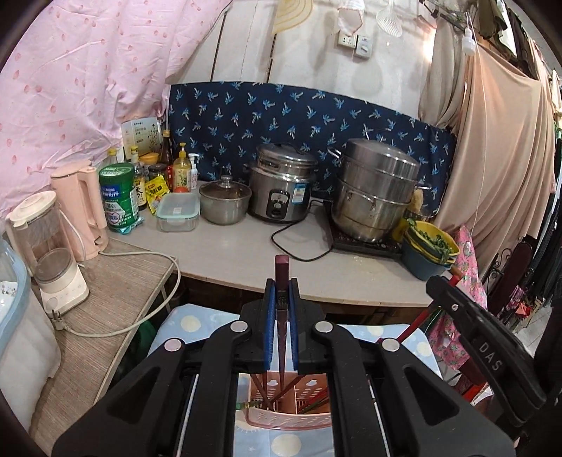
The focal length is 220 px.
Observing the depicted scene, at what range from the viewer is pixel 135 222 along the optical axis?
23.88 inches

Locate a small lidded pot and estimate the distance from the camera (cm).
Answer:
(225, 200), 68.8 cm

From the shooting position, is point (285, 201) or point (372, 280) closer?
point (372, 280)

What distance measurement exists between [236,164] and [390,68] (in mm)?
957

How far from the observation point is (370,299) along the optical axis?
54.0 centimetres

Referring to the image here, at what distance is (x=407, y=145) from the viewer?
86.4 centimetres

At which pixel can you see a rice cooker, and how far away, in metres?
(281, 186), 0.717 metres

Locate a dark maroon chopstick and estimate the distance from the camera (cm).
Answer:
(282, 281), 11.1 cm

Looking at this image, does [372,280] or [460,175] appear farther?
[460,175]

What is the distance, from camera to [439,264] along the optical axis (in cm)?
56.7

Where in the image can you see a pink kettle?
[81, 207]

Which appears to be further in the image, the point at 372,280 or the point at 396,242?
the point at 396,242

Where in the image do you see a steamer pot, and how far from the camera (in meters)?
(376, 190), 0.611 meters

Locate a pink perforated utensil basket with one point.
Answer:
[292, 411]

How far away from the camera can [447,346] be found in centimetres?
66.0

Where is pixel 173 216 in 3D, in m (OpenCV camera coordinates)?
(-0.334, -0.037, 0.609)

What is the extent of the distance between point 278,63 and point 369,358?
3.691 feet

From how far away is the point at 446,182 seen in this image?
83.0 centimetres

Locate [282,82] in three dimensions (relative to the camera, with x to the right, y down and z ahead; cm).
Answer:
(0.5, -69.7, 86.4)

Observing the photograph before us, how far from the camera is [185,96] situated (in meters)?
0.814

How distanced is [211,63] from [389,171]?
0.969 m

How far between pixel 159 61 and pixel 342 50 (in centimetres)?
83.1

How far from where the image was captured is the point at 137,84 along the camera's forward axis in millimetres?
562
